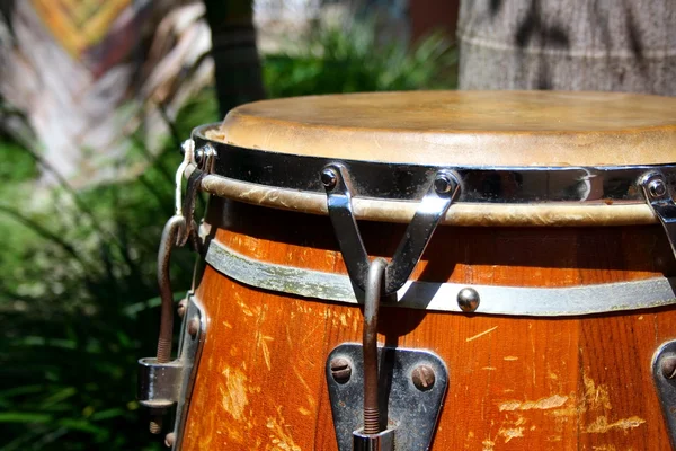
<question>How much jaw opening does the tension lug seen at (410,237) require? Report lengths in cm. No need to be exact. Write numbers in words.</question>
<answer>Five centimetres.</answer>
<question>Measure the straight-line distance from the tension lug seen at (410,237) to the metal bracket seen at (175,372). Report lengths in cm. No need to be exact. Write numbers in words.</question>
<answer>Sixteen centimetres.</answer>
